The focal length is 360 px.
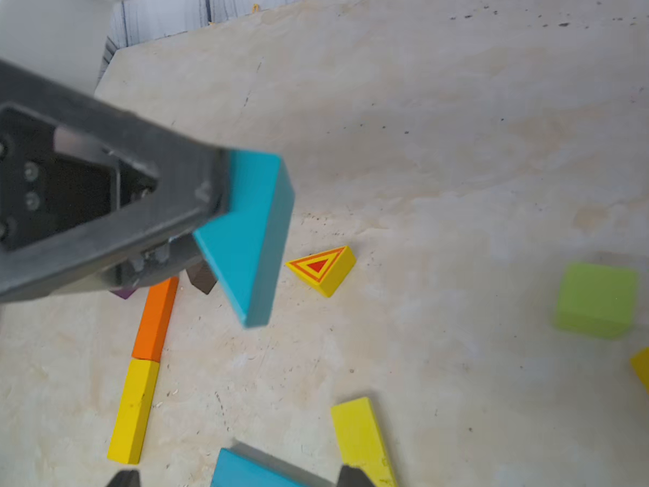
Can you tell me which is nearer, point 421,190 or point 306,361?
point 306,361

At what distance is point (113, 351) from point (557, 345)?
39.0 centimetres

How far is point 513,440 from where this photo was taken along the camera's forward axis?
0.237 metres

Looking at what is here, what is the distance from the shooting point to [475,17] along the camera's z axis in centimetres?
38.6

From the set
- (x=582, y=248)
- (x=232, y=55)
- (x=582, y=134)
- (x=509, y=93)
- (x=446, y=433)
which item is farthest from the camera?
(x=232, y=55)

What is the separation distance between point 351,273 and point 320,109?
184mm

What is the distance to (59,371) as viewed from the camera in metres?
0.375

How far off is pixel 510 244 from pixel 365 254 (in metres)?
0.098

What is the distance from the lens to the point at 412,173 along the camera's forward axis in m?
0.337

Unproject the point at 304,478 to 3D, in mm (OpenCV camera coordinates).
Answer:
(-15, 158, 256)

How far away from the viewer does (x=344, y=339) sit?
11.49 inches

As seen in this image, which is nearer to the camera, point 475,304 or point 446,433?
point 446,433

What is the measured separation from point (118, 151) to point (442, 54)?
363 mm

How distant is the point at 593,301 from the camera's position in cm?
23.2

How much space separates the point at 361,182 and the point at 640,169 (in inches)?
6.88

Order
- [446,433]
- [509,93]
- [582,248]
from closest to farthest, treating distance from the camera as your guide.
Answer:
[446,433] < [582,248] < [509,93]

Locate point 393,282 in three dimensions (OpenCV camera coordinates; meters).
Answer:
(0.050, 0.030, 0.300)

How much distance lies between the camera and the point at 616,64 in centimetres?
32.1

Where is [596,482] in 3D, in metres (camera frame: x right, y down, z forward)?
(0.139, 0.118, 0.220)

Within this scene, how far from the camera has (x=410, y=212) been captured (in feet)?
1.054

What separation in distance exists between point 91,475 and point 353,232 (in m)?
0.335

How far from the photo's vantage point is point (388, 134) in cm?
36.2
